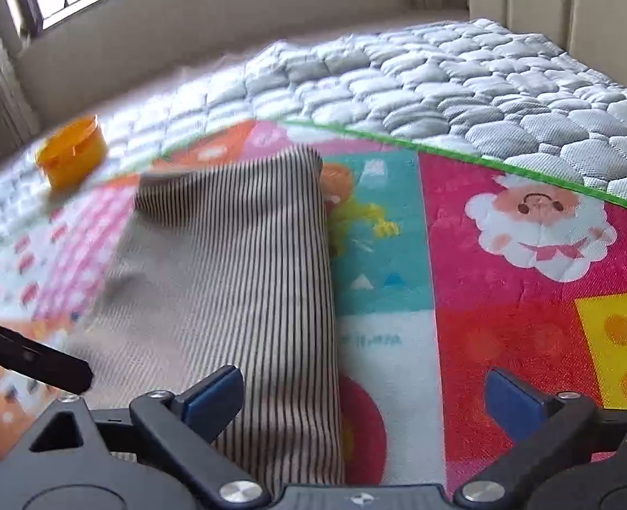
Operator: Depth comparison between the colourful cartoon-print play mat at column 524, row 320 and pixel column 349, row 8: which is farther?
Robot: pixel column 349, row 8
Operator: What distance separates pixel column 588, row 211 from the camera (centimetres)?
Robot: ~27.5 centimetres
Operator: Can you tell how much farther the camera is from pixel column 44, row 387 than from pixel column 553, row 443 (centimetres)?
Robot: ~20.7 centimetres
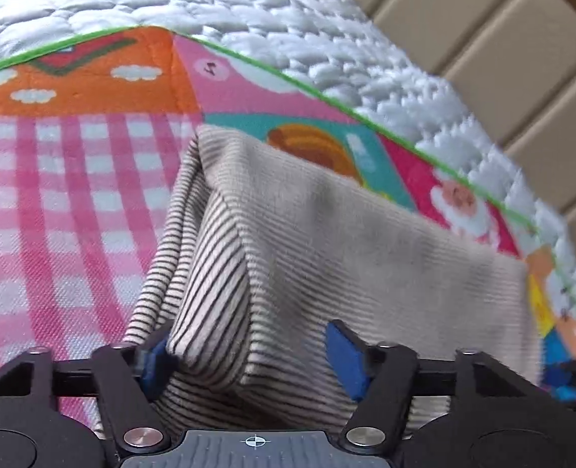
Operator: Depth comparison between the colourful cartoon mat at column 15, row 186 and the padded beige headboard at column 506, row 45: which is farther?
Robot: the padded beige headboard
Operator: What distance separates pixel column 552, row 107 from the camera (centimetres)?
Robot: ~54.3 centimetres
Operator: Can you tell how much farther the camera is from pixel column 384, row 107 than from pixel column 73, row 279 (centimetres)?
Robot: ~28.9 centimetres
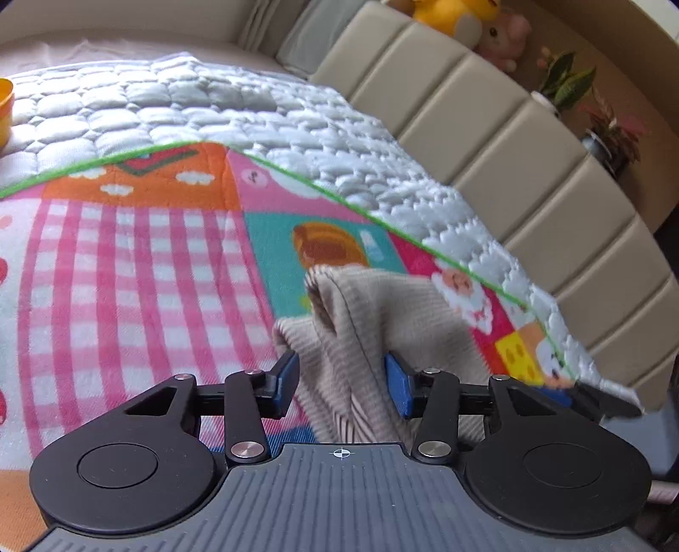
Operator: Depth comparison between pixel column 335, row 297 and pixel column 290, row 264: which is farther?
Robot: pixel column 290, row 264
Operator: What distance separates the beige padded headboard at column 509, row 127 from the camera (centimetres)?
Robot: ~58.7 centimetres
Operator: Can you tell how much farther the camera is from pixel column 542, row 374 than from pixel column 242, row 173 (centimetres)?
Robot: ~9.4 centimetres
